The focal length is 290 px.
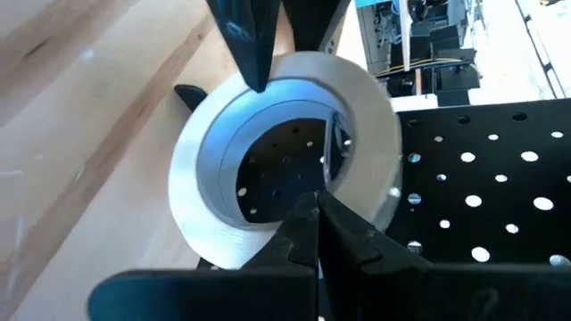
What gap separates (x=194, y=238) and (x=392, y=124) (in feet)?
0.330

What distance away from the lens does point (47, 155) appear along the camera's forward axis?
0.352 feet

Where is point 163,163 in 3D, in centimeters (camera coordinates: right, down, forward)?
(-6.5, 0.2, 15.4)

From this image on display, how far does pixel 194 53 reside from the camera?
0.174m

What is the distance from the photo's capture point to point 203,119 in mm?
153

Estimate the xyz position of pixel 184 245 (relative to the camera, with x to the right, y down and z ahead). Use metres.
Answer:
(-0.058, 0.049, 0.165)

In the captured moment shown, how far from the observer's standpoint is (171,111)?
0.158 m

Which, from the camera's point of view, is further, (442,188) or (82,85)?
(442,188)

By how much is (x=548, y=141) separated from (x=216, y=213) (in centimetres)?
16.4

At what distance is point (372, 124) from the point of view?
128 millimetres

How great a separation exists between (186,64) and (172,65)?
10 millimetres

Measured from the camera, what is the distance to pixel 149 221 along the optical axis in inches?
5.73

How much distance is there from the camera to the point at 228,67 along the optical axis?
203mm

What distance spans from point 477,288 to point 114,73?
0.149m

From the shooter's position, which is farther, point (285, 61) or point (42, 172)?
point (285, 61)

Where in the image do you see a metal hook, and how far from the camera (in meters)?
[337, 146], 0.163 meters

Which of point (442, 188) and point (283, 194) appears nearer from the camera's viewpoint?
point (442, 188)

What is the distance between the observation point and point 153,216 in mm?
148
